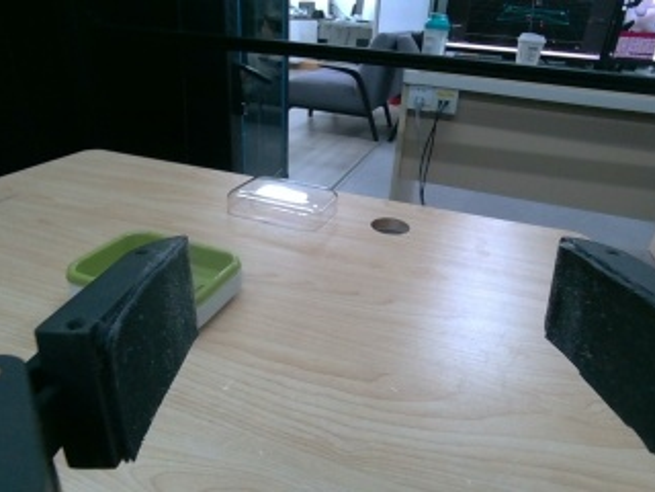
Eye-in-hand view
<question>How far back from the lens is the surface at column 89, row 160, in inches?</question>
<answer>30 inches</answer>
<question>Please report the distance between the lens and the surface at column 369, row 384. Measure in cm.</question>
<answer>32 centimeters</answer>
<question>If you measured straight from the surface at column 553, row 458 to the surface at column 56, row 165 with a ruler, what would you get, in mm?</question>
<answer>782 millimeters</answer>
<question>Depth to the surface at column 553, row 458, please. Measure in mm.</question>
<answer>269 millimeters</answer>
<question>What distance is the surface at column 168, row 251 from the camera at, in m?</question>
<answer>0.09 meters</answer>
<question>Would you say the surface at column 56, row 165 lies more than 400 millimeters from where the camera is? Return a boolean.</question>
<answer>true</answer>
